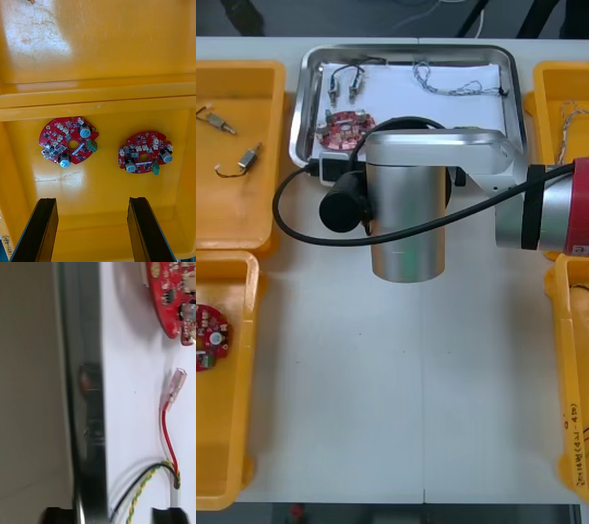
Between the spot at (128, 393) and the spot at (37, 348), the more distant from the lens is the spot at (128, 393).
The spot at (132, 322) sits 0.164 metres from the camera.
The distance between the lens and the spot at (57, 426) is 0.161 metres.
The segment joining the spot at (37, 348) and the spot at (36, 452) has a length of 0.053 metres.
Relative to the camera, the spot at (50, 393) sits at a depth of 0.151 metres.
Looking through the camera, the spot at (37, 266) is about 0.125 metres away.
